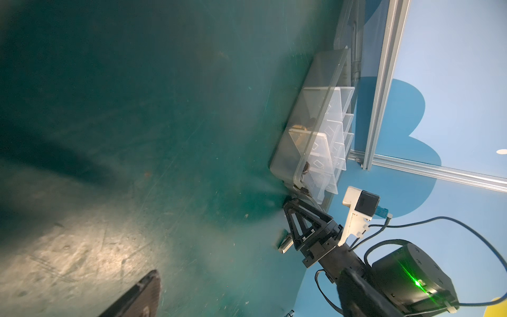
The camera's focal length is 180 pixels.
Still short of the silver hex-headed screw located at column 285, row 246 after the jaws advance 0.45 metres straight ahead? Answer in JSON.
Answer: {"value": false}
